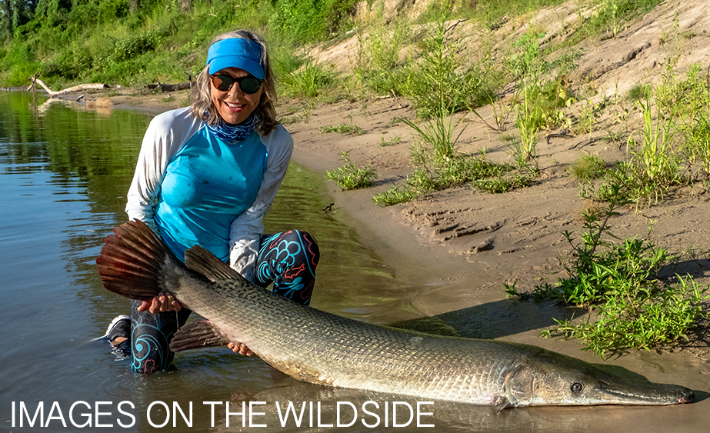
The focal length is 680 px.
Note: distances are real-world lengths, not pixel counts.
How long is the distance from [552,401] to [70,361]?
260 centimetres

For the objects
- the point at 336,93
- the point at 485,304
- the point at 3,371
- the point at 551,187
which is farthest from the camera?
the point at 336,93

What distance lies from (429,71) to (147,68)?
22.4 metres

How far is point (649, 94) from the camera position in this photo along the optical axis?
6.61m

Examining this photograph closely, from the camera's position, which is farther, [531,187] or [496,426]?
[531,187]

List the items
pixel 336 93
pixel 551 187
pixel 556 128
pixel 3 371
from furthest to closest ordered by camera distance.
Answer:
pixel 336 93 → pixel 556 128 → pixel 551 187 → pixel 3 371

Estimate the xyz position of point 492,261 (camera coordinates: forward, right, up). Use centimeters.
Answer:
(519, 105, -34)

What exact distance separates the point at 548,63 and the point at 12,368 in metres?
8.02

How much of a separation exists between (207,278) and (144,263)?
0.32 m

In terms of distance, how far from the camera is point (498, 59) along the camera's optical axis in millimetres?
12048

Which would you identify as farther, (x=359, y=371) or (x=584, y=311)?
(x=584, y=311)

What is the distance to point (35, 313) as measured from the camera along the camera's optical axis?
457cm

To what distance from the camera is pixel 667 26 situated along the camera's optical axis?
9.46 meters

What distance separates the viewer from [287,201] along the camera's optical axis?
7.74 meters

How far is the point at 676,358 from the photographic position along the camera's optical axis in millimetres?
3468

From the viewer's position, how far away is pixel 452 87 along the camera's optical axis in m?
9.31

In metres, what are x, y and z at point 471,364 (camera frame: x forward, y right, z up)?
(3.26, 0.56, -0.71)

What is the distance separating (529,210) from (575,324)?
2.18 meters

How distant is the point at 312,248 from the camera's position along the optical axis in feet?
12.2

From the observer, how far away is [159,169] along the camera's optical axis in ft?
11.9

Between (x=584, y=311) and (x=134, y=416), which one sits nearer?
(x=134, y=416)

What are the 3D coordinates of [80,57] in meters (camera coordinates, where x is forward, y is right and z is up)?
(33.59, -13.57, 7.87)

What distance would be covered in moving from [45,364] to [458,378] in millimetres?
2283
